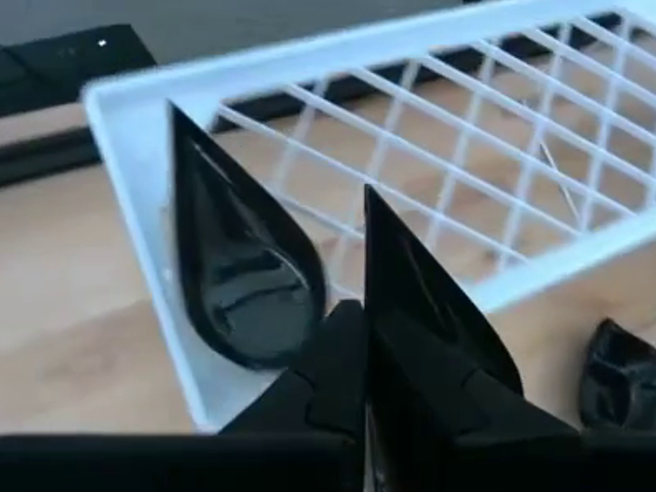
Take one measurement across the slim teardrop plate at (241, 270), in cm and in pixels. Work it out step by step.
Real span: about 4.6 cm
Edge pixels: (176, 242), (301, 231)
Apparent span = sqrt((301 - 176)^2 + (242 - 231)^2) = 125 px
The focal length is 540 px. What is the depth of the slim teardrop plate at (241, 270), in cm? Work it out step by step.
Distance from the camera = focal length * real span / apparent span = 540 * 4.6 / 125 = 19.9 cm
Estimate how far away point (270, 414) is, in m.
0.062
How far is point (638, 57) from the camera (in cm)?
28.8
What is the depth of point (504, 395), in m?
0.067
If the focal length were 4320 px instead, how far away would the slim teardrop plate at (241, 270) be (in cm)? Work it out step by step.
Distance from the camera = focal length * real span / apparent span = 4320 * 4.6 / 125 = 159.0 cm
